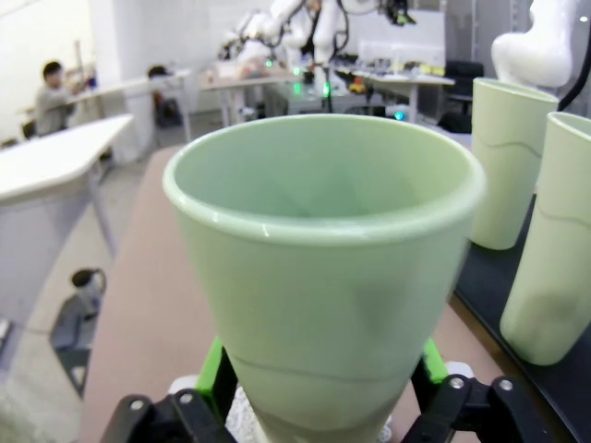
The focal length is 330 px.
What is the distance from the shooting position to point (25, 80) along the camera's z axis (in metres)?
3.060

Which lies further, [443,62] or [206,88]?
[443,62]

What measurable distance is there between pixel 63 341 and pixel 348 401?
0.982m

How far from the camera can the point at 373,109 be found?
1.971m

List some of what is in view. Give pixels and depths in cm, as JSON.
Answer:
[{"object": "white lacy coaster", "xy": [242, 416], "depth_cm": 17.7}]

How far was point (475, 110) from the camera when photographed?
266 millimetres

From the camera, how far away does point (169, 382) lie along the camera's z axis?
199mm

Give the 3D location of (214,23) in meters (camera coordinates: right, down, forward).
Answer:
(-1.089, -2.741, 3.879)

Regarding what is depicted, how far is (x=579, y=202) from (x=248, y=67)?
6.023 feet

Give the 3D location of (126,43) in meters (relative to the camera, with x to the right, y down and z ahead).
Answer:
(-1.784, -1.930, 2.865)

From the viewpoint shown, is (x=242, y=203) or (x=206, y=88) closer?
(x=242, y=203)

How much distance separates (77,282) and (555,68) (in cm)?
128.4

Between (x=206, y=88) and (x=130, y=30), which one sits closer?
(x=206, y=88)

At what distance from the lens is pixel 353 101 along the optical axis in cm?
188.5

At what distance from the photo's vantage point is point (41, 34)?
9.341ft

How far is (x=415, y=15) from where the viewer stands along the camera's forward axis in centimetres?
168.9

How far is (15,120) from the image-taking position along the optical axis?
3380mm

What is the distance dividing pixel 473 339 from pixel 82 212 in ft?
9.033
